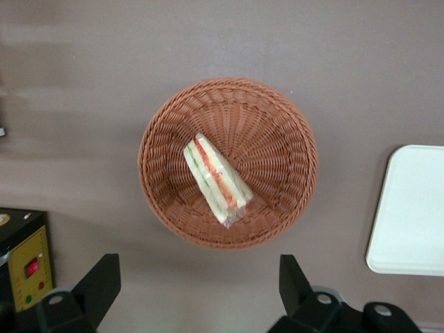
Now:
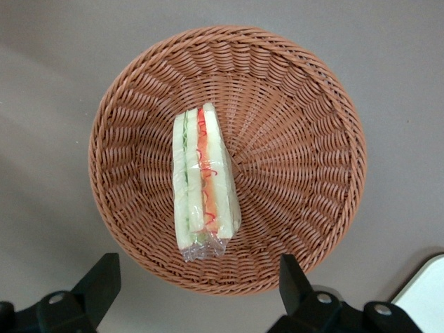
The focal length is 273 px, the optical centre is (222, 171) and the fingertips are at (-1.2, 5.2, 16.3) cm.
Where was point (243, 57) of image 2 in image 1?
[228, 94]
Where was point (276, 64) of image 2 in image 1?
[250, 96]
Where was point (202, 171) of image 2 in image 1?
[213, 176]
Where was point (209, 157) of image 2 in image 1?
[213, 166]
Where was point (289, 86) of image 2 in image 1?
[262, 106]
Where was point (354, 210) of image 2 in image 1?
[315, 180]
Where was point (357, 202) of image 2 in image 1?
[315, 174]
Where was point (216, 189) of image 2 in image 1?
[225, 182]
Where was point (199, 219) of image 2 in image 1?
[223, 202]
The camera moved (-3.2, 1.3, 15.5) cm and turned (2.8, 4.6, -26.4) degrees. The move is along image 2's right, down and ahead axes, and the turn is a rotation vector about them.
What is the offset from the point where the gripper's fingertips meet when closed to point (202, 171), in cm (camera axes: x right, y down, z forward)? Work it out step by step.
Match in image 1: (213, 176)
Lens distortion: small, but the point shifts too little to triangulate reliably
Depth by eye: about 24.8 cm
Right of the camera = (x - centre x) * depth / focal length = (202 - 222) * 24.8 / 273 = -1.8 cm
Down from the camera = (y - centre y) * depth / focal length = (171 - 171) * 24.8 / 273 = 0.0 cm
Offset = (right, down, depth) - fingertips = (-1.8, 0.0, 24.8) - (-1.2, 5.2, 16.3) = (-0.6, -5.2, 8.5) cm
Between the fingers? no
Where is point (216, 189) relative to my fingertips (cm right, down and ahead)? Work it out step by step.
Match in image 1: (225, 182)
Lens distortion: small
Corrected for the turn = (225, 182) rotated by (-2.8, -4.6, 26.4) degrees = (196, 190)
Parallax in x = 196 - 216 = -20 px
Pixels from centre = 196 - 222 = -26 px
Depth = (focal length * move right - pixels from centre * move ahead) / parallax = (273 * (-3.2) - (-26) * 15.5) / (-20) = (-873.6 - (-403)) / (-20) = -470.6 / (-20) = 23.5 cm
Right of the camera = (x - centre x) * depth / focal length = (216 - 222) * 23.5 / 273 = -0.5 cm
Down from the camera = (y - centre y) * depth / focal length = (189 - 171) * 23.5 / 273 = 1.5 cm
Offset = (right, down, depth) - fingertips = (-0.5, 1.5, 23.5) - (-1.2, 5.2, 16.3) = (0.7, -3.7, 7.2) cm
Between the fingers? no
